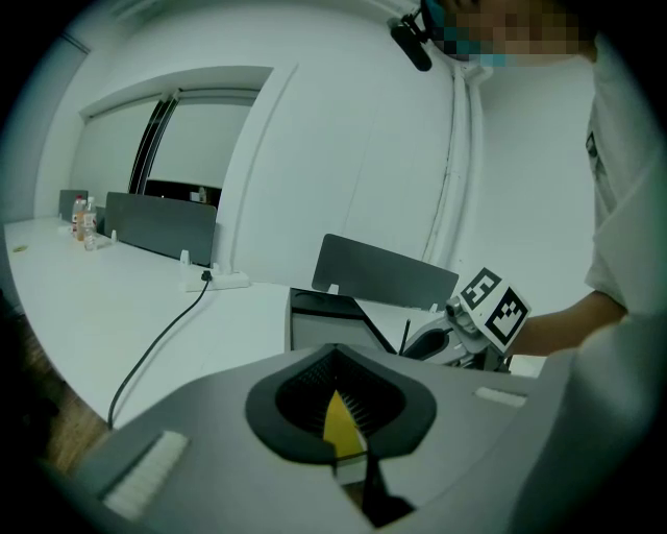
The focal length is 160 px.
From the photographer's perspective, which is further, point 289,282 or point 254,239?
point 289,282

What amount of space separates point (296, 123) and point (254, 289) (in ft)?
2.426

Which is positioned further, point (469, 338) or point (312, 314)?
point (312, 314)

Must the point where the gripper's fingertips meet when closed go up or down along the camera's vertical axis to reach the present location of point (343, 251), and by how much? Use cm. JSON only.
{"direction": "up", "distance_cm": 10.9}

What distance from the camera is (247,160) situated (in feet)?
1.764

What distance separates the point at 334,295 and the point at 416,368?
16.27 inches

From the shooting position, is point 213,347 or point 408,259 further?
point 408,259

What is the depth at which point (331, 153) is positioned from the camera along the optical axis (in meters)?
0.623

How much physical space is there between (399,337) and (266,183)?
790mm

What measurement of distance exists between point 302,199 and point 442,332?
26.20 inches

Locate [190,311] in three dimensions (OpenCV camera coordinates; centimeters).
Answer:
(-35.2, 11.2, 29.9)

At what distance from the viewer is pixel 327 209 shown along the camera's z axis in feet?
2.228

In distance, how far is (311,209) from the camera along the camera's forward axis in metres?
0.665

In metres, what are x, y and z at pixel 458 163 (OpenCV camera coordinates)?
(0.712, -0.590, 0.666)

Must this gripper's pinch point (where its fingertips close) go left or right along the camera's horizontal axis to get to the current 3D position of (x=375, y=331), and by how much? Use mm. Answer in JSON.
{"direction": "right", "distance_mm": 91}

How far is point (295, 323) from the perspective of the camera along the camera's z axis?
307 millimetres

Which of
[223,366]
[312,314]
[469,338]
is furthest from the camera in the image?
[312,314]

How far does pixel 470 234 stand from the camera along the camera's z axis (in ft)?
2.472

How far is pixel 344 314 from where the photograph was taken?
1.263ft

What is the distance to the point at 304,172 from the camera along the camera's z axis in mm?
622

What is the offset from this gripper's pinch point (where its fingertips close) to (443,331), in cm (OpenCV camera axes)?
(15.4, 4.3, 8.5)

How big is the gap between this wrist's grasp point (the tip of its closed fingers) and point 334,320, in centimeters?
26.6

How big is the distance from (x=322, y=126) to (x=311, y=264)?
65.1 cm

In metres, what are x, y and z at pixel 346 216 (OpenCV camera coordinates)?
(0.058, -0.228, 0.703)

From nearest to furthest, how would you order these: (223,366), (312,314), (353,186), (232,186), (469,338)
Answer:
(469,338), (223,366), (312,314), (232,186), (353,186)

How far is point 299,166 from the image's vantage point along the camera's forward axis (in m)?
0.611

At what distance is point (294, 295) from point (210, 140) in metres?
1.021
